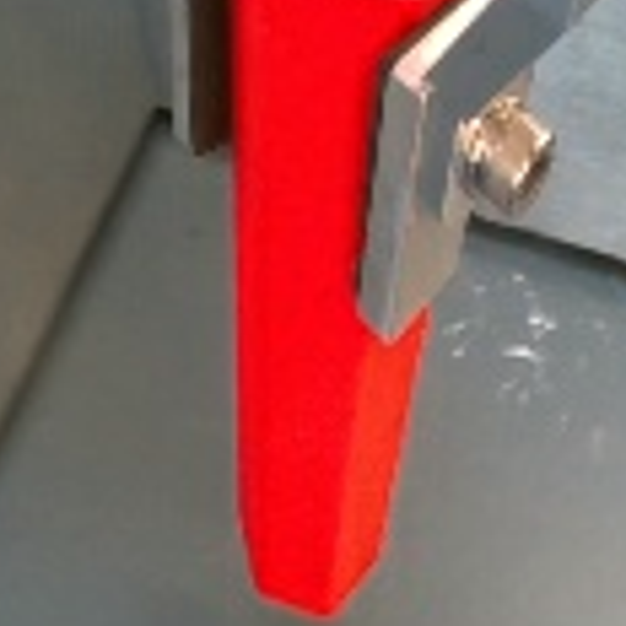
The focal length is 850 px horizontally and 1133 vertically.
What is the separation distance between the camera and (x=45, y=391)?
0.314 metres

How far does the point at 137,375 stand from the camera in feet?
1.052

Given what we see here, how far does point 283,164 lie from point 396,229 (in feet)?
0.079

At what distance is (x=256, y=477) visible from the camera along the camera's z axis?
20.7cm

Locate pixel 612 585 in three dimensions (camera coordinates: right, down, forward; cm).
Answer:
(10.1, 6.9, 28.9)

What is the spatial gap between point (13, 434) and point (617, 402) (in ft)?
0.743

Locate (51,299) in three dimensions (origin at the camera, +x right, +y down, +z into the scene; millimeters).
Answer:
(-102, -4, 324)

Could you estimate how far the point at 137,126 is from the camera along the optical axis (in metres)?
0.373

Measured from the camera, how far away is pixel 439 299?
1.137 ft

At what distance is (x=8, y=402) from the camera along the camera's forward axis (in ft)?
0.993

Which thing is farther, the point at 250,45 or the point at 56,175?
the point at 56,175

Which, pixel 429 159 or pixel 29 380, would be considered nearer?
pixel 429 159

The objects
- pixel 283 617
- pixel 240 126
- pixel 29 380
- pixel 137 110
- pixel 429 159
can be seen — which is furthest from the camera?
pixel 137 110

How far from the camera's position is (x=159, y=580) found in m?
0.280

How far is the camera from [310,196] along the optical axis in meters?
0.155

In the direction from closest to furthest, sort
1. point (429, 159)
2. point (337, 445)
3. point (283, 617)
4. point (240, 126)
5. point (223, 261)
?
point (429, 159) → point (240, 126) → point (337, 445) → point (283, 617) → point (223, 261)

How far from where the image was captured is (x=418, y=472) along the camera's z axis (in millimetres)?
306

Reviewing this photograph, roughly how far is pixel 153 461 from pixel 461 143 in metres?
0.202

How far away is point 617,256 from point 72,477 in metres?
0.224

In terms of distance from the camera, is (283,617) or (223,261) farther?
(223,261)

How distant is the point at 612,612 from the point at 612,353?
0.084 metres

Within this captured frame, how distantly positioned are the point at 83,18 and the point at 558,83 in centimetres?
19.7

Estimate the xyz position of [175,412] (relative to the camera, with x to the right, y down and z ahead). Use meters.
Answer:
(-0.052, 0.028, 0.313)
